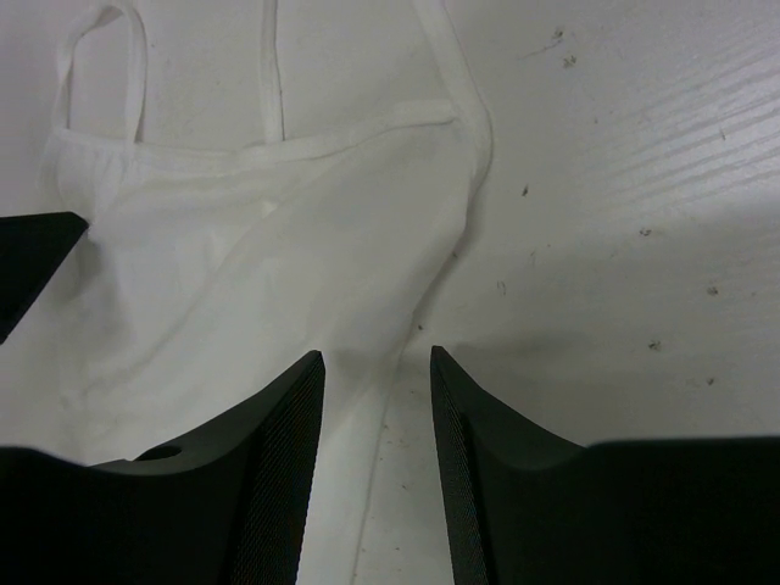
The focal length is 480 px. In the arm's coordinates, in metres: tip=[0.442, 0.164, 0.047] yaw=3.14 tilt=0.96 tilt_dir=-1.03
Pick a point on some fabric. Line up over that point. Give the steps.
Fabric: at (228, 265)
Spot straight below the gripper: (419, 345)
Offset right in the picture ≈ -0.104 m
Offset up in the picture ≈ 0.028 m
Picture right, in the arm's axes = (cos(yaw), sin(yaw)) = (cos(3.14), sin(3.14)) = (-1.000, 0.002)
Picture up, in the arm's axes = (-sin(yaw), cos(yaw)) = (-0.002, -1.000)
Move = offset right × picture right + offset up × picture up = -0.104 × (-1.000, 0.002) + 0.028 × (-0.002, -1.000) = (0.104, -0.028) m
Target = tip + move = (0.442, 0.164) + (0.104, -0.028) = (0.546, 0.136) m
Distance to move = √(0.104² + (-0.028)²) = 0.108 m
Lined up before moving (within 0.02 m)? 0.108 ≥ 0.02, so no
